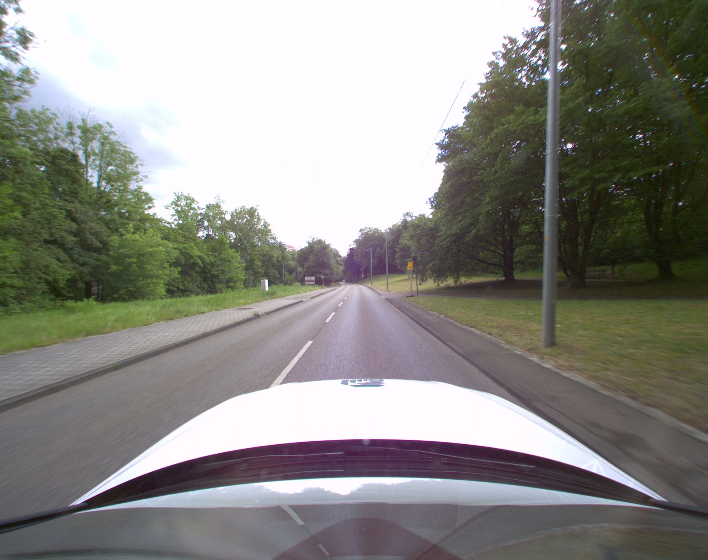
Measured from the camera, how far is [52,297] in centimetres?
1742

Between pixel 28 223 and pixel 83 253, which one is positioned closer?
pixel 28 223

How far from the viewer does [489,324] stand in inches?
284

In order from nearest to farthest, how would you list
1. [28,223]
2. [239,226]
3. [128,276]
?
[28,223], [128,276], [239,226]

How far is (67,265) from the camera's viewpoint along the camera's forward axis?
1867 centimetres

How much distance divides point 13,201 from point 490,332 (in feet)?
83.1

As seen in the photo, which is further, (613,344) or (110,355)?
(110,355)

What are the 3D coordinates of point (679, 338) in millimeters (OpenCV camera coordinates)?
(5253, 964, 4347)

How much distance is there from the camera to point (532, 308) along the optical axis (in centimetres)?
886

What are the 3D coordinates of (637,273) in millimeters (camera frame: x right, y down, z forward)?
(20963, -401, 19921)

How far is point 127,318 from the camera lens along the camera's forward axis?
9132mm

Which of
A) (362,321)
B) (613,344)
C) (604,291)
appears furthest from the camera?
(604,291)

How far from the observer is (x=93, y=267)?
812 inches

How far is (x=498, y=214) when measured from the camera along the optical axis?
16534 mm

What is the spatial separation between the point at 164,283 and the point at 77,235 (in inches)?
264

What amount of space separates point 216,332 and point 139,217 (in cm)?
2591

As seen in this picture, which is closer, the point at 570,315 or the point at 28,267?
the point at 570,315

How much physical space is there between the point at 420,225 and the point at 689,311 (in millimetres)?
18805

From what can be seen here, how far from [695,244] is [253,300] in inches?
985

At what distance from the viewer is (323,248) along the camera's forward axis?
74.3m

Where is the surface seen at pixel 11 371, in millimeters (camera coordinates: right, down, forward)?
(-6122, 1609, 4664)

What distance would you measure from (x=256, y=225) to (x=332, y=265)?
26.5 meters

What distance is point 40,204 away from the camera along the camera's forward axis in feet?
53.1
